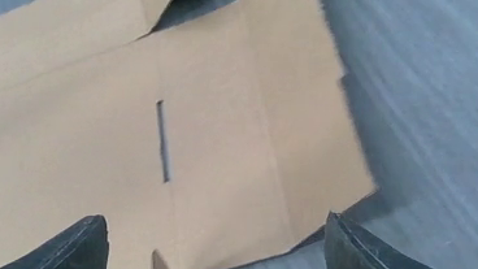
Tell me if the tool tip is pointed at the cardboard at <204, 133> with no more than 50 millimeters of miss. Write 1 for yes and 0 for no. 0
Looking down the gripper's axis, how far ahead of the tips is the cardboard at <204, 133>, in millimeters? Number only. 129
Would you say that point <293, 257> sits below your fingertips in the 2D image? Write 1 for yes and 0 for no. 1
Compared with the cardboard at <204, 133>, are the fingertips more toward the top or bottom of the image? bottom
